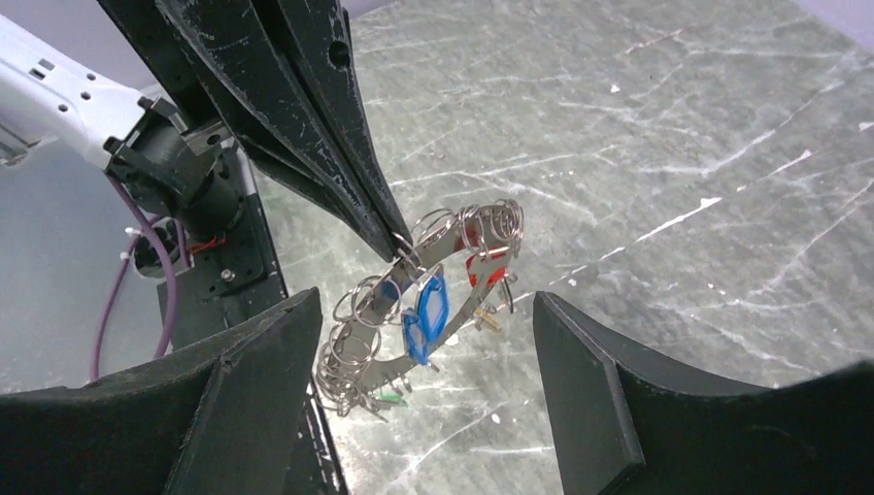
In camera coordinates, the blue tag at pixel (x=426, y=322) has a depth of 20 cm.
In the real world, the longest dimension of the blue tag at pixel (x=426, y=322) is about 4 cm.
